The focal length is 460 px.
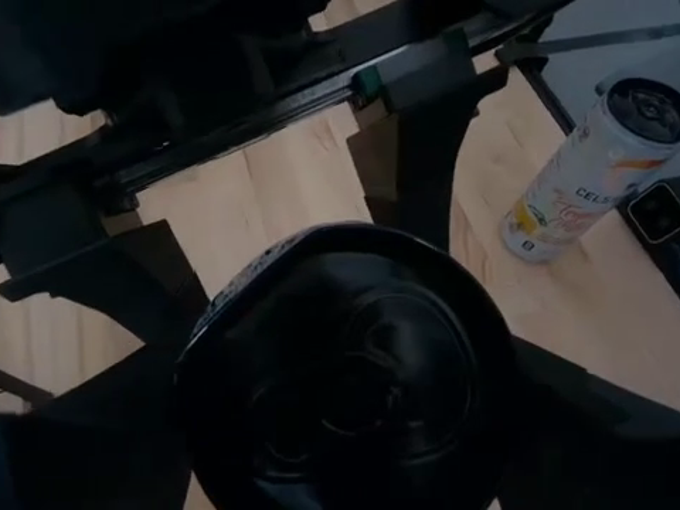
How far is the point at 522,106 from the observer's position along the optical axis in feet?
1.71

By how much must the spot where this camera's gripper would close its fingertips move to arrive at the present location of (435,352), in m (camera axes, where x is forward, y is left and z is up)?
(-0.029, -0.016, 0.003)

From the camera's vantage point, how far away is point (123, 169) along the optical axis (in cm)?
10.9

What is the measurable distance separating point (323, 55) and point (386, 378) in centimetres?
7.5

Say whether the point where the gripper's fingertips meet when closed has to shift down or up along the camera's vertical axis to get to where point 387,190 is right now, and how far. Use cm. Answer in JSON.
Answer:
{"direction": "up", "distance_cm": 3.7}

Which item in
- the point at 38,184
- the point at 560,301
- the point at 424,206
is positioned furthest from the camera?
the point at 560,301

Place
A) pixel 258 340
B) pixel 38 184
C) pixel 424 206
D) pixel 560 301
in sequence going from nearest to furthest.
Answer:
pixel 258 340 → pixel 38 184 → pixel 424 206 → pixel 560 301

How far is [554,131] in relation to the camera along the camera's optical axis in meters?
0.51

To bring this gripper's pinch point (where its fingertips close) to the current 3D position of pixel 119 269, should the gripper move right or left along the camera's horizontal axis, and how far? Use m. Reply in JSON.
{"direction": "left", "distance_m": 0.054}

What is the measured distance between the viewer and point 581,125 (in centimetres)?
31.7

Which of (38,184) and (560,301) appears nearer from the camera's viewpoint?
(38,184)

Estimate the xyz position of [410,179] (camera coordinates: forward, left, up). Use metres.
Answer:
(0.118, -0.017, 0.019)

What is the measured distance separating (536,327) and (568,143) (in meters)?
0.15

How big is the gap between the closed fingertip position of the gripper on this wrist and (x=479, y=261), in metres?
0.33

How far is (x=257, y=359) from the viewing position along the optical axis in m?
0.08

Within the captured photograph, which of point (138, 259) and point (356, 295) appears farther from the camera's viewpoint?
point (138, 259)

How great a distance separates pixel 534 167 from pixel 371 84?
0.42 meters

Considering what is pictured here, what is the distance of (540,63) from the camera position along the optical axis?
56.2 cm

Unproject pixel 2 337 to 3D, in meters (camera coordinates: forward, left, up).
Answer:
(0.331, 0.261, -0.064)

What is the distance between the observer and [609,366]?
1.274 feet

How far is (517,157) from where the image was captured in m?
0.48

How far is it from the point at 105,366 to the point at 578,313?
390 millimetres

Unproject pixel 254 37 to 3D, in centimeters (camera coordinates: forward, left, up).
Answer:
(9.7, 1.8, 4.6)

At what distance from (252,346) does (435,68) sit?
0.07 m

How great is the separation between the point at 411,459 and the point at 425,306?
26 millimetres

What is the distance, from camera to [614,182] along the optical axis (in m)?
0.32
